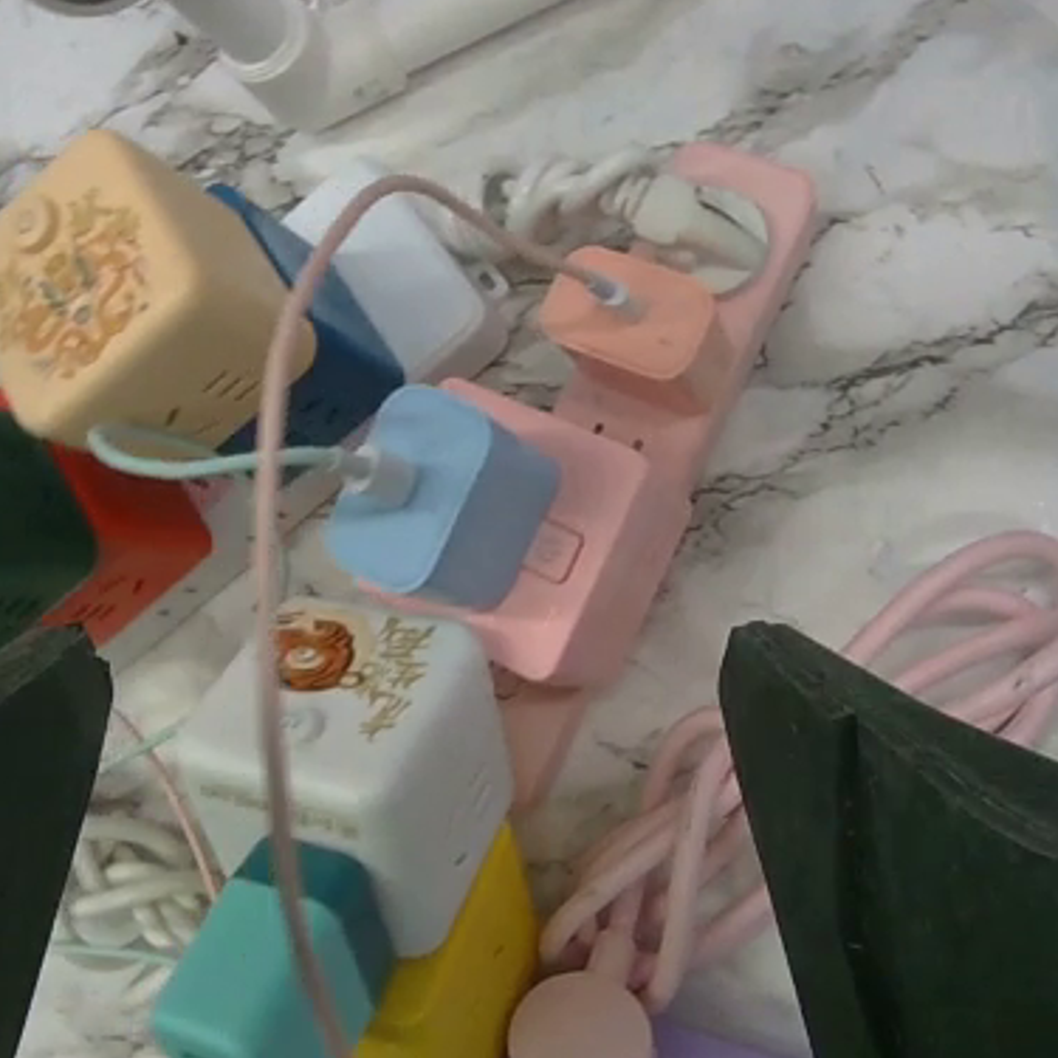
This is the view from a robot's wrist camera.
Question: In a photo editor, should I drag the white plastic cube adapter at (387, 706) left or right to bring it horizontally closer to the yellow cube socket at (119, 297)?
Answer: left

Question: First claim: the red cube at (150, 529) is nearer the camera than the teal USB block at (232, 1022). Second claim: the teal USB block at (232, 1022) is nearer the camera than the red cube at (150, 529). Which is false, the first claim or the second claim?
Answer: the first claim

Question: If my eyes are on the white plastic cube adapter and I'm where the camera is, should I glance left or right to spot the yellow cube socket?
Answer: left

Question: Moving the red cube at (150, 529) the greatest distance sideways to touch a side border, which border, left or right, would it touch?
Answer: right

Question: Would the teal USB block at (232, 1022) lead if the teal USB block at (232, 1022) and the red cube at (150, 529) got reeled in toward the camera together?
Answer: yes

